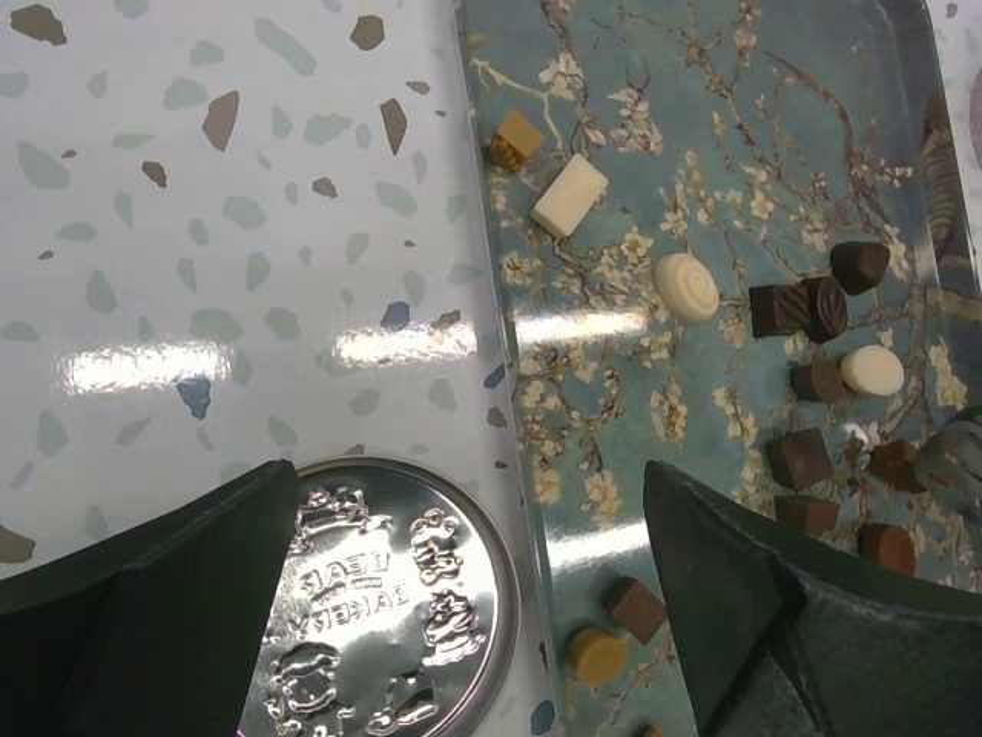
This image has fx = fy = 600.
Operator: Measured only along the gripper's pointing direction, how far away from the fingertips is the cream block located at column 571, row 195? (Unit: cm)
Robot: Approximately 16.5 centimeters
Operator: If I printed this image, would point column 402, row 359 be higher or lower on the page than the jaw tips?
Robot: Higher
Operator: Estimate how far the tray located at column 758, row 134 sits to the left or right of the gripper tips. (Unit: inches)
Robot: 6.1 inches right
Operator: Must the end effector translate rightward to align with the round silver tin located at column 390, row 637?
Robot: No
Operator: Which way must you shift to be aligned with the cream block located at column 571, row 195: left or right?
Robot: Right
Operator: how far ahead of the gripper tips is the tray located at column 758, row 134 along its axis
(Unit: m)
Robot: Approximately 0.239 meters
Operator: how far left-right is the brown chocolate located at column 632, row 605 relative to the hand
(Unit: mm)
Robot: 68 millimeters right
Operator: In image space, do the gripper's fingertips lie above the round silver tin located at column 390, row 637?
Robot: Yes
